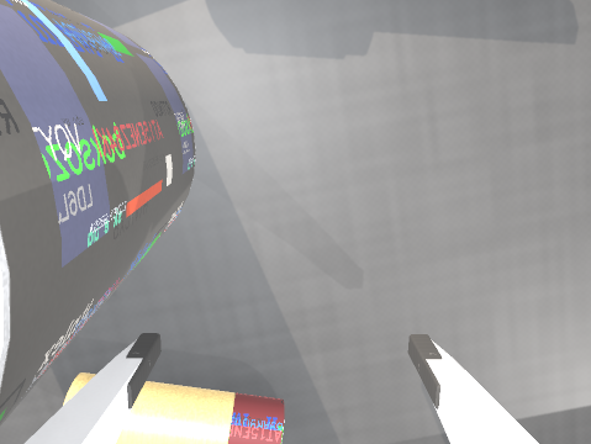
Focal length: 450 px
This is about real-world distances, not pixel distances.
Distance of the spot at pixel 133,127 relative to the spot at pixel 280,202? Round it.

0.07 metres

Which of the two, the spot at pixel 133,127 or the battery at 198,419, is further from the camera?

the battery at 198,419

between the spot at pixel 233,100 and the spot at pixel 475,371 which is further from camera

the spot at pixel 475,371

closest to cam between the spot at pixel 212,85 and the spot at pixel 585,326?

the spot at pixel 212,85

